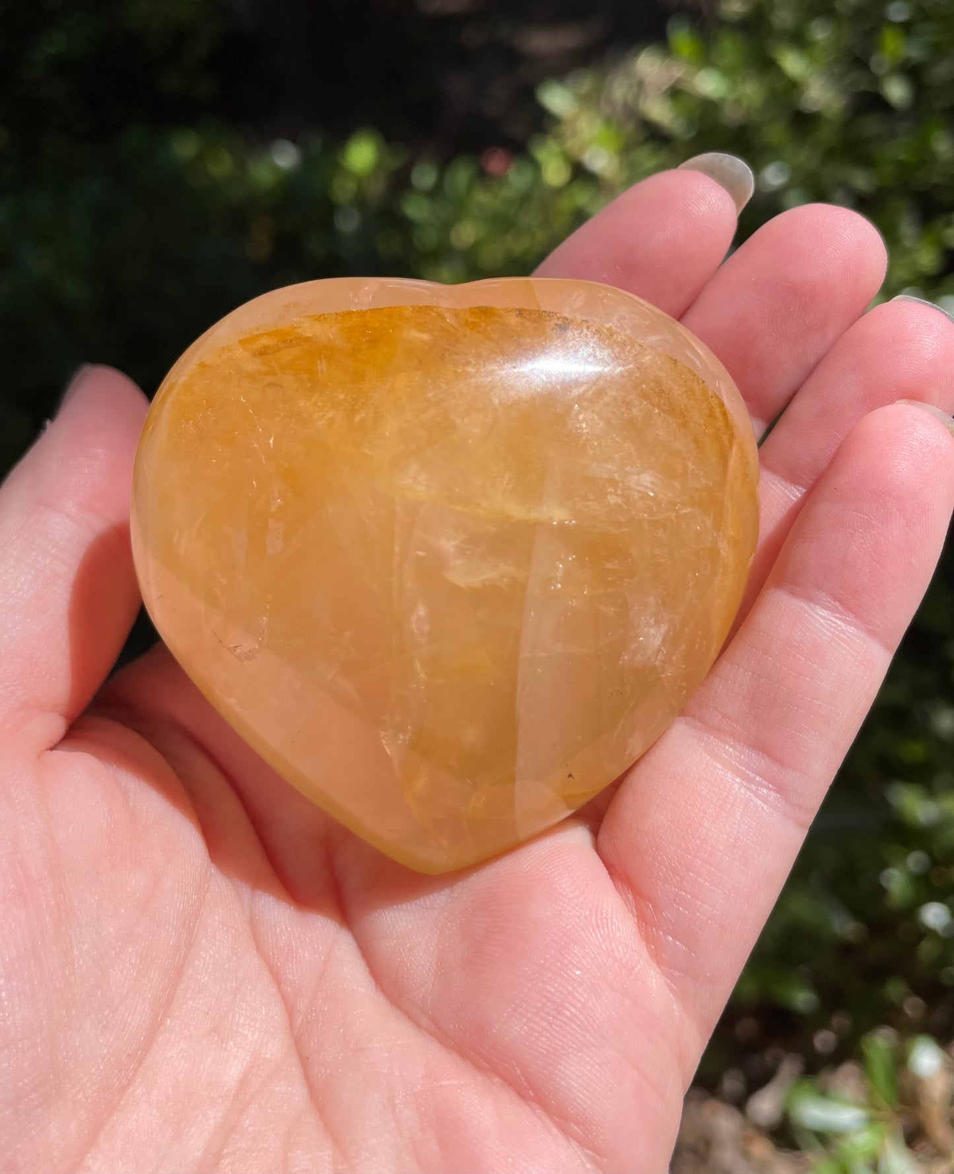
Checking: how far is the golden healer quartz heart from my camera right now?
170 mm
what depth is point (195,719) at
193 mm
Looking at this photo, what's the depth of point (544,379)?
174 mm
